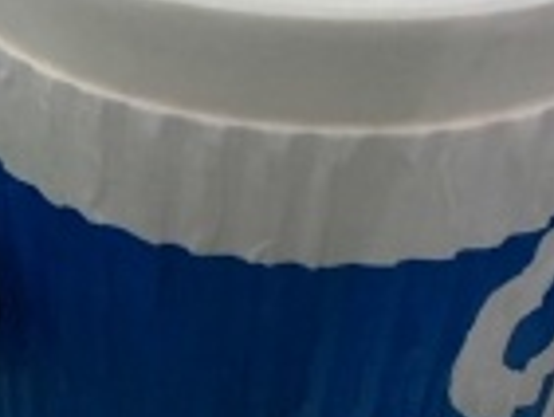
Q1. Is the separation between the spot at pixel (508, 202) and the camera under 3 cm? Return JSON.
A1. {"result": false}

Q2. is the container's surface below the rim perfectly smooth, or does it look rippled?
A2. it looks slightly rippled, with faint vertical ridges running down it.

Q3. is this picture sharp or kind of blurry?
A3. it's kind of soft and blurry, with little fine detail.

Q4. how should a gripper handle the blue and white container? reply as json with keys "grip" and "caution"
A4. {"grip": "hold it around the sides with light, even pressure", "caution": "don't squeeze hard, since the sides might dent"}

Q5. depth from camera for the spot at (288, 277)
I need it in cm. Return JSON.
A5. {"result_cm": 6.5}

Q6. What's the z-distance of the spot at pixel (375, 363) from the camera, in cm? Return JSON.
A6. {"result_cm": 7.1}

